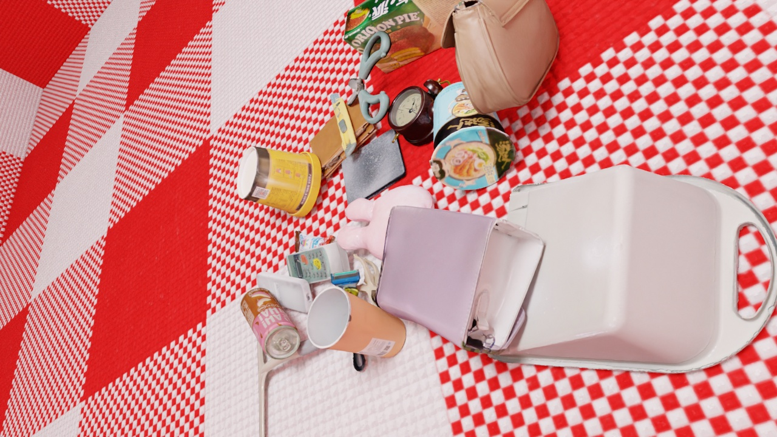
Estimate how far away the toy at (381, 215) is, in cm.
81.9
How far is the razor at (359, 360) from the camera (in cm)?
79.4
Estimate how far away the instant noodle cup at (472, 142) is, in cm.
75.0
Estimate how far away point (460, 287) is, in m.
0.616
